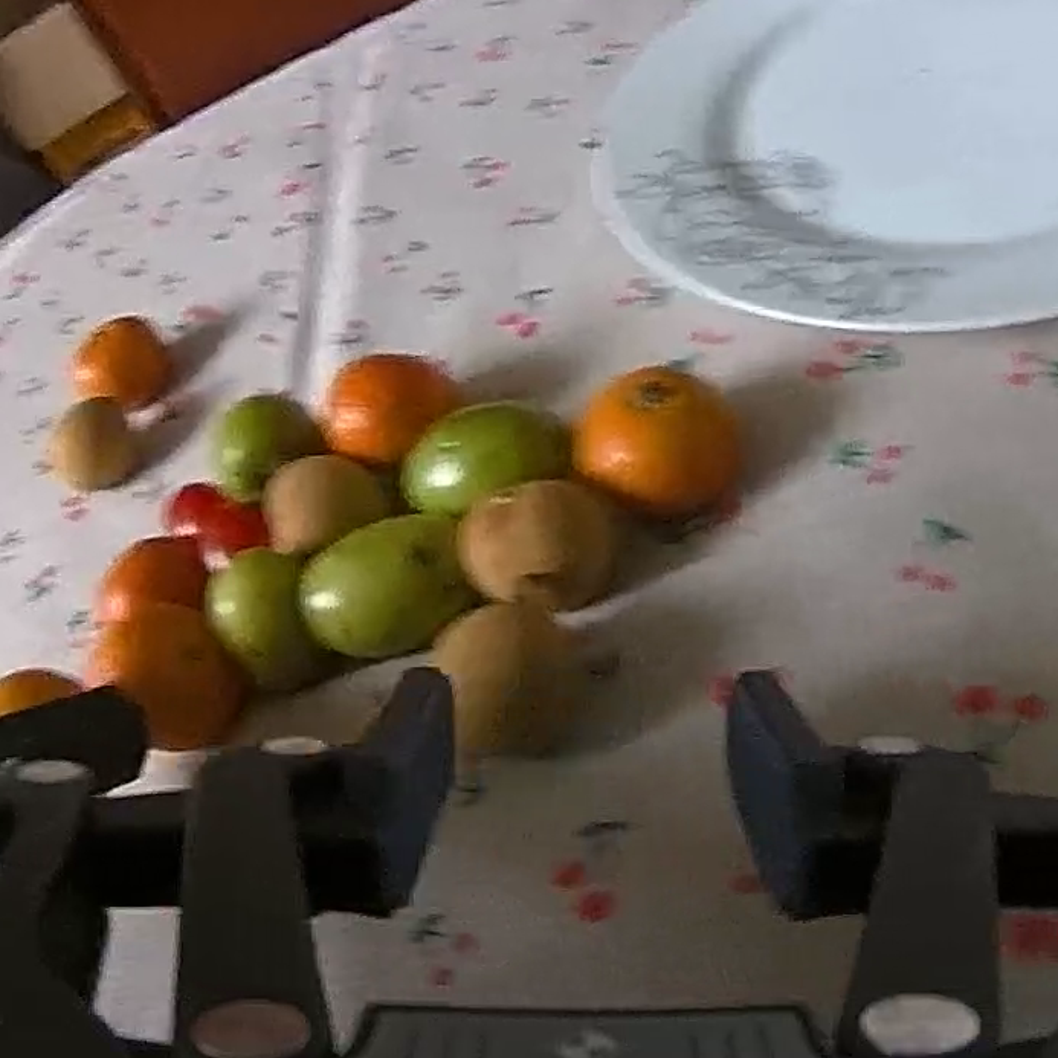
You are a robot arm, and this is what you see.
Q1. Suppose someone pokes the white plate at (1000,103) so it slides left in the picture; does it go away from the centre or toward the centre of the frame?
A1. toward the centre

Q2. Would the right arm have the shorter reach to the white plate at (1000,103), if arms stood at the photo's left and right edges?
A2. yes

